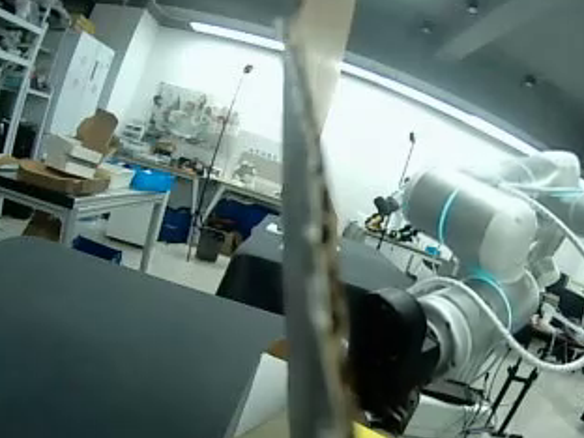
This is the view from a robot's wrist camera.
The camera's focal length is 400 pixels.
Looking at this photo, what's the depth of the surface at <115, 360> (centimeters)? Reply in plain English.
Along the camera's viewing axis, the surface at <115, 360> is 40.3 cm out.
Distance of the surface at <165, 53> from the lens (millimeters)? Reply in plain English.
Looking through the camera, the surface at <165, 53> is about 4586 mm away.
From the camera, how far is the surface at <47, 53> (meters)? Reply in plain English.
The camera is separated from the surface at <47, 53> by 2.930 m.
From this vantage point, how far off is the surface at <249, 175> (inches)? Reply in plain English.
From the lens, the surface at <249, 175> is about 182.4 in away.
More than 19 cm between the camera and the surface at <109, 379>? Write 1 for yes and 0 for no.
1
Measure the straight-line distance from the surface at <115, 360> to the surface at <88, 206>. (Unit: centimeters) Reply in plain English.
The surface at <88, 206> lies at a distance from the surface at <115, 360> of about 109.3 cm.
